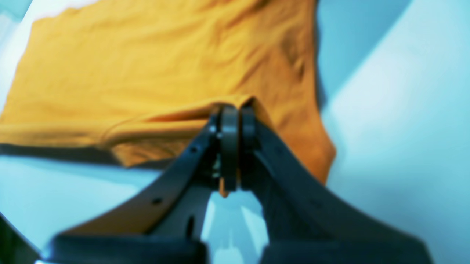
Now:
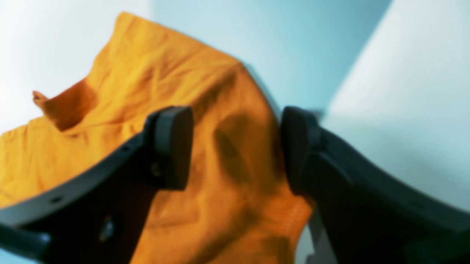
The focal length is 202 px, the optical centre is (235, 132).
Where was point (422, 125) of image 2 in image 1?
[443, 42]
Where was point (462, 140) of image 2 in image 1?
[467, 50]
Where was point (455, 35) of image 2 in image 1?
out of view
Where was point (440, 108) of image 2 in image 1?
[454, 33]
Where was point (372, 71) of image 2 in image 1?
[412, 13]
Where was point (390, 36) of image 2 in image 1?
out of view
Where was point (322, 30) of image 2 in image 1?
out of view
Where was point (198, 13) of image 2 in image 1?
out of view
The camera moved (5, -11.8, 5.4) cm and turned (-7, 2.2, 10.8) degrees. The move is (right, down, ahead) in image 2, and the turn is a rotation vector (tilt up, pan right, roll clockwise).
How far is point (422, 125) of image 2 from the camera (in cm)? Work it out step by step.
In image 1: (443, 42)
Lens distortion: too large to triangulate
Depth by eye: about 9.9 cm
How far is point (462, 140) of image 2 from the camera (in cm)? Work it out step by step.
In image 1: (467, 50)
Lens distortion: too large to triangulate
Depth by eye: about 9.4 cm
